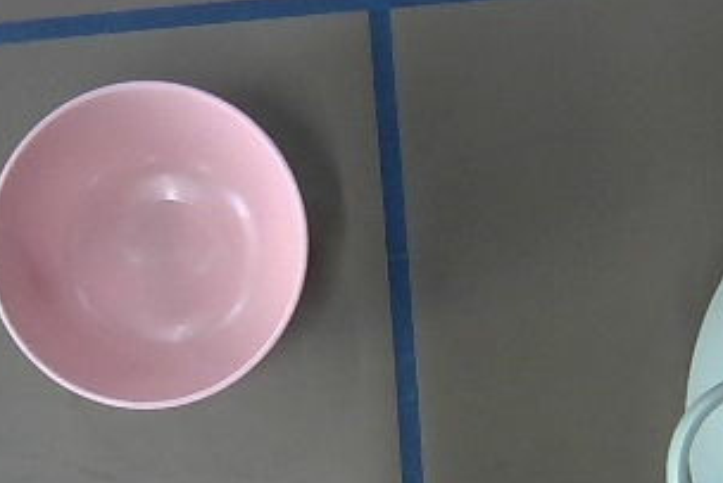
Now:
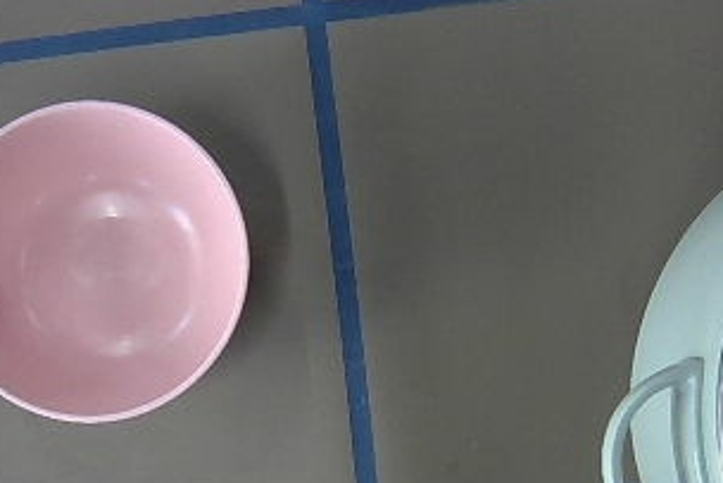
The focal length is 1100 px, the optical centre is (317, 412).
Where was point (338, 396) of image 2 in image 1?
[388, 389]
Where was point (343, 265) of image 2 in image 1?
[397, 257]
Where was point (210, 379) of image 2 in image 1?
[261, 369]
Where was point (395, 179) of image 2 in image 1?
[454, 171]
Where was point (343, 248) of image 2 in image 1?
[398, 240]
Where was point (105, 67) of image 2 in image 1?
[163, 47]
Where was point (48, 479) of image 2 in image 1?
[91, 463]
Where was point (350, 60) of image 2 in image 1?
[412, 49]
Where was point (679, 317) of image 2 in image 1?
out of view
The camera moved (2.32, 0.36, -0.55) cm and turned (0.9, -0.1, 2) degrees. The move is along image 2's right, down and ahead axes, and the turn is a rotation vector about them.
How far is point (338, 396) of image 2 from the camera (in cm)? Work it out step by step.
Same point in image 1: (388, 389)
Lens distortion: small
Without the rotation = (388, 389) rotated by (-0.9, 0.1, -2) degrees = (389, 404)
Disparity in x = 389 - 338 = 51 px
Pixels from centre = 389 - 317 = 72 px
Depth = (focal length * move right - pixels from centre * move ahead) / disparity = (1100 * 2.32 - 72 * (-0.55)) / 51 = (2552 - (-39.6)) / 51 = 2591.6 / 51 = 50.8 cm
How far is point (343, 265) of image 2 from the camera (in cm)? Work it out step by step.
Same point in image 1: (397, 257)
Lens distortion: small
Without the rotation = (397, 257) rotated by (-0.9, 0.1, -2) degrees = (394, 272)
Disparity in x = 394 - 343 = 51 px
Pixels from centre = 394 - 317 = 77 px
Depth = (focal length * move right - pixels from centre * move ahead) / disparity = (1100 * 2.32 - 77 * (-0.55)) / 51 = (2552 - (-42.35)) / 51 = 2594.35 / 51 = 50.9 cm
